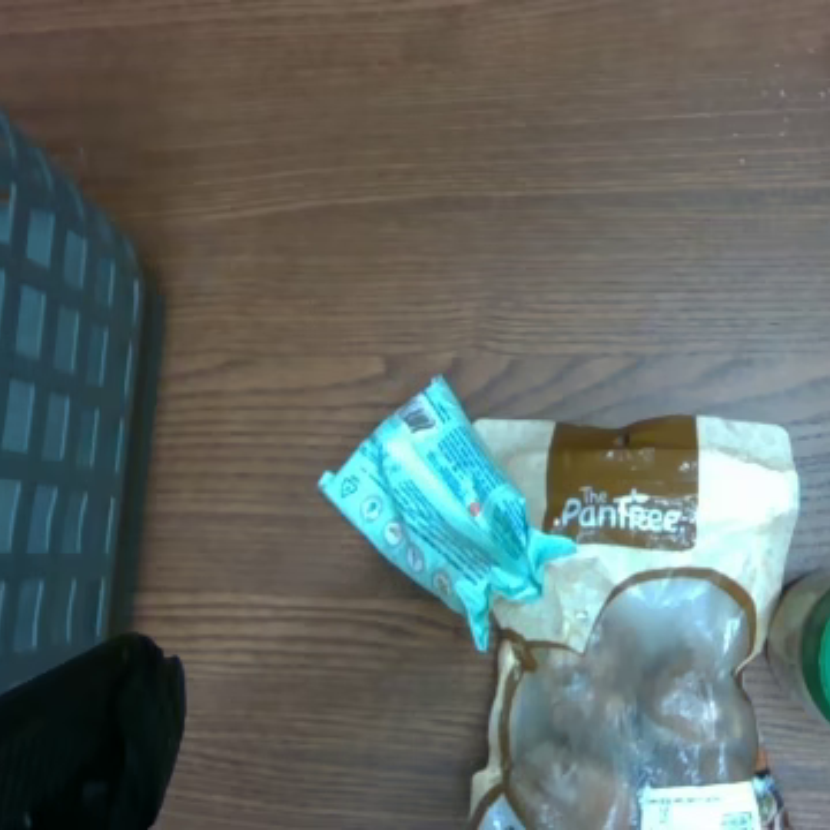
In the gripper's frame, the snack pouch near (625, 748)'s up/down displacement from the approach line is 187 mm down.
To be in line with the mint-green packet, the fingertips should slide 47 mm left.
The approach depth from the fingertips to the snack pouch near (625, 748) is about 146 mm.
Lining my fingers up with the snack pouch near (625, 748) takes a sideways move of 41 mm right.
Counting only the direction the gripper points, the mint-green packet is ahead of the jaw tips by 216 mm.
